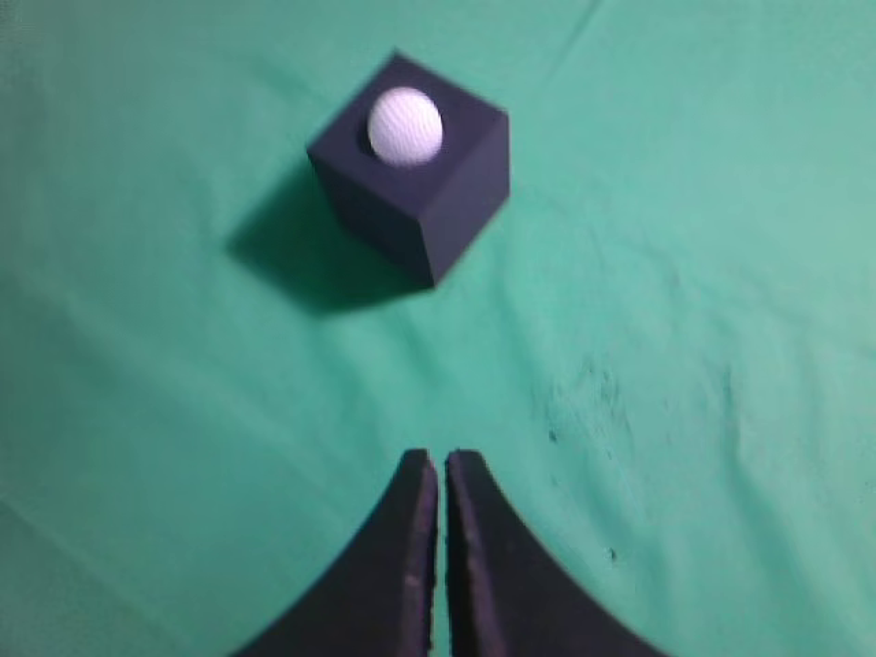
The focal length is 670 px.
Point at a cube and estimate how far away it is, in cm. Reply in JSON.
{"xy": [420, 212], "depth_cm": 34.4}
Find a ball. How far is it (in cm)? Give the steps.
Position in the image: (405, 129)
Endpoints: (405, 88), (405, 166)
Size in the image = 166 − 88 = 78 px
Real size ≈ 4.2 cm
Depth = focal length × real size / size in the image = 670 × 4.2 / 78 = 36.1 cm
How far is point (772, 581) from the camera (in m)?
0.332
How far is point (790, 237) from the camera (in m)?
0.409
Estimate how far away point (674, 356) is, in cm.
38.6
